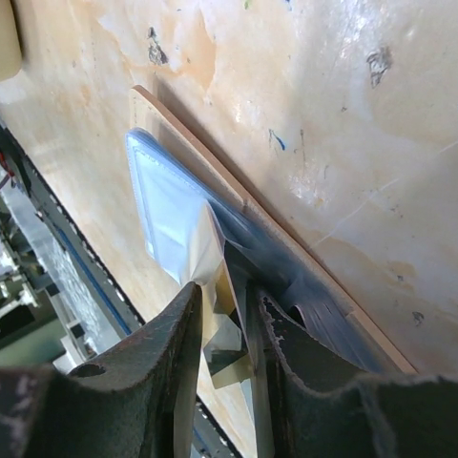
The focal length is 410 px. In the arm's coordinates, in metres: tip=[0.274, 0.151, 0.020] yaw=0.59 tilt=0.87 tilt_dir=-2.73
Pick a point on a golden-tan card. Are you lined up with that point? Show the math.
Golden-tan card: at (213, 258)
Spot straight below the gripper: (225, 288)
Error right in the picture ≈ -0.002 m
Error up in the picture ≈ 0.016 m
Picture right, in the arm's axes = (cos(yaw), sin(yaw)) = (cos(0.59), sin(0.59)) = (0.831, 0.556)
Picture up, in the arm's axes = (-sin(yaw), cos(yaw)) = (-0.556, 0.831)
Move = error right · picture right + error up · picture up = -0.002 · (0.831, 0.556) + 0.016 · (-0.556, 0.831) = (-0.011, 0.012) m
New position = tip + move = (0.274, 0.151) + (-0.011, 0.012) = (0.263, 0.163) m
Length of the move = √((-0.011)² + 0.012²) = 0.016 m
Lined up (within 0.02 m)? 0.016 < 0.02, so yes
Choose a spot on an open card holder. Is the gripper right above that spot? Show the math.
Open card holder: at (165, 200)
Spot straight below the gripper: (225, 288)
Error right in the picture ≈ -0.034 m
Error up in the picture ≈ 0.021 m
Picture right, in the arm's axes = (cos(yaw), sin(yaw)) = (cos(0.59), sin(0.59)) = (0.831, 0.556)
Picture up, in the arm's axes = (-sin(yaw), cos(yaw)) = (-0.556, 0.831)
Move = error right · picture right + error up · picture up = -0.034 · (0.831, 0.556) + 0.021 · (-0.556, 0.831) = (-0.040, -0.001) m
New position = tip + move = (0.274, 0.151) + (-0.040, -0.001) = (0.234, 0.150) m
Length of the move = √((-0.040)² + (-0.001)²) = 0.040 m
Lined up (within 0.02 m)? 0.040 ≥ 0.02, so no
